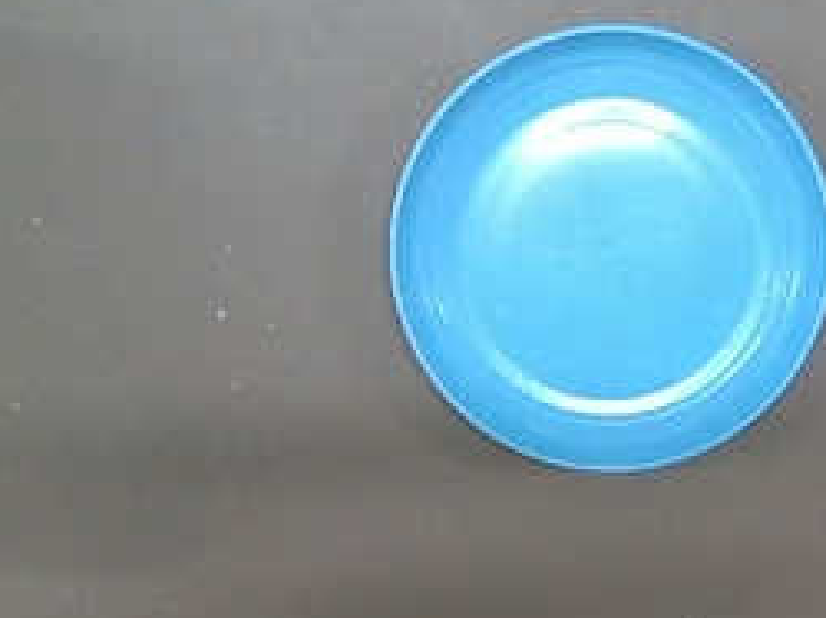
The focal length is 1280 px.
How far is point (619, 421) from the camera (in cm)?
59.8
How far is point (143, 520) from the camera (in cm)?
60.1
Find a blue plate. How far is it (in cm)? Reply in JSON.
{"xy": [616, 252], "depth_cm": 58.8}
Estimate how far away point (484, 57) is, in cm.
57.5
